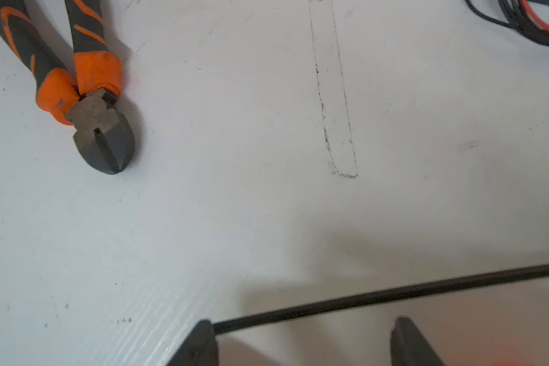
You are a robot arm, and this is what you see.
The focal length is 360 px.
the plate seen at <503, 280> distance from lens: 0.127 m
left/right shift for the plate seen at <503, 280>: right by 0.072 m
